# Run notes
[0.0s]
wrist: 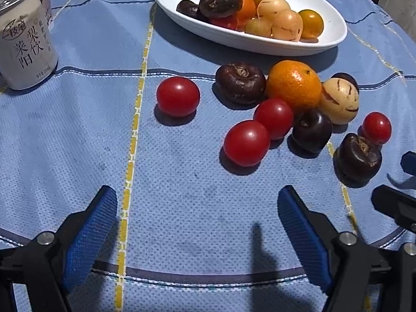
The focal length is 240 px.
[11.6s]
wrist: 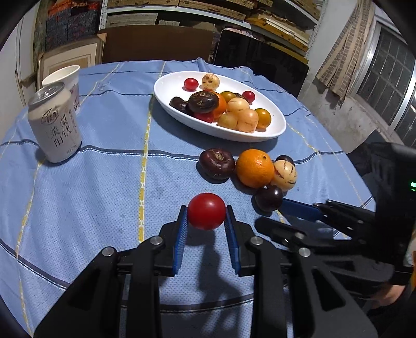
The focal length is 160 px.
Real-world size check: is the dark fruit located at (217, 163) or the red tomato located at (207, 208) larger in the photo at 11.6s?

dark fruit

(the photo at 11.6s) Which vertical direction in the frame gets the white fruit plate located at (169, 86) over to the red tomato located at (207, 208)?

down

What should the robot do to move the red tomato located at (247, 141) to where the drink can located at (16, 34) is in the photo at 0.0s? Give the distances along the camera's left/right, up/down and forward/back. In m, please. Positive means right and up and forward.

-0.184, 0.087, 0.003

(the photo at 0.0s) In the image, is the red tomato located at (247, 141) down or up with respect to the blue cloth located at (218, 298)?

up

